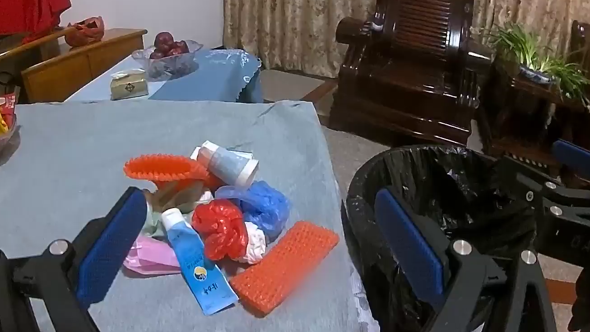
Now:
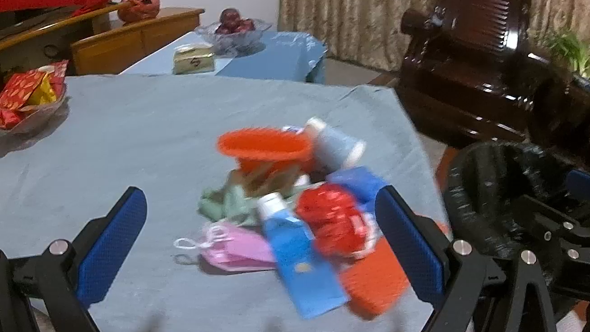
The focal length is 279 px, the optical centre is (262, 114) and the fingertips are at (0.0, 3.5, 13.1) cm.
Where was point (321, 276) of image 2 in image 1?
[215, 278]
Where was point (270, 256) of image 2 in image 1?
[175, 261]
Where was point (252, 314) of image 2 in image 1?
[162, 309]
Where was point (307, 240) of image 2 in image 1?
[201, 247]
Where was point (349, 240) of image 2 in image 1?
[236, 247]
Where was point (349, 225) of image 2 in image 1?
[234, 234]
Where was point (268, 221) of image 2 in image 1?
[169, 232]
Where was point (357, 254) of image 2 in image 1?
[244, 259]
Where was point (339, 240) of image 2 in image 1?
[223, 247]
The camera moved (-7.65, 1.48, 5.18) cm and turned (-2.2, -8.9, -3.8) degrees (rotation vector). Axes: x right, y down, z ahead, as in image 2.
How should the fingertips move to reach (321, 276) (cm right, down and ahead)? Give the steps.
Match in image 1: (215, 278)
Lens distortion: too large to triangulate
Estimated depth ≈ 22.4 cm
Right of the camera ≈ 5.5 cm
Down from the camera ≈ 15.1 cm
Offset = (right, down, depth) - fingertips = (5.5, 15.1, 22.4) - (0.0, 3.5, 13.1) = (5.5, 11.6, 9.3) cm
Would closing now pinch that exact spot? no
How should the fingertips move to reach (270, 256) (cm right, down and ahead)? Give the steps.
Match in image 1: (175, 261)
Lens distortion: too large to triangulate
Estimated depth ≈ 25.7 cm
Right of the camera ≈ 0.7 cm
Down from the camera ≈ 14.4 cm
Offset = (right, down, depth) - fingertips = (0.7, 14.4, 25.7) - (0.0, 3.5, 13.1) = (0.7, 10.9, 12.6) cm
Would closing now pinch that exact spot? no
